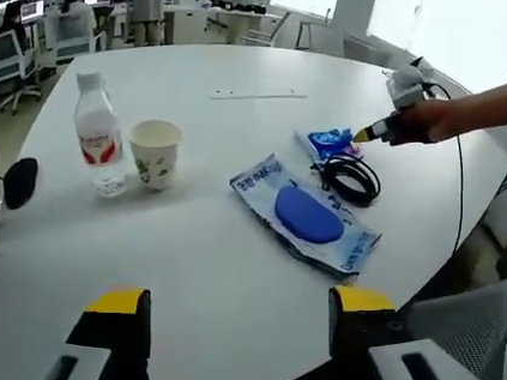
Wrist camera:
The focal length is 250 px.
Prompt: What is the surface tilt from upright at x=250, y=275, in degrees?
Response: 90°

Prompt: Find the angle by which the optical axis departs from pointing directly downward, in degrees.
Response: 46°

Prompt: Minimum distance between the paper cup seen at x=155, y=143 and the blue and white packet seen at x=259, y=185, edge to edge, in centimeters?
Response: 8 cm

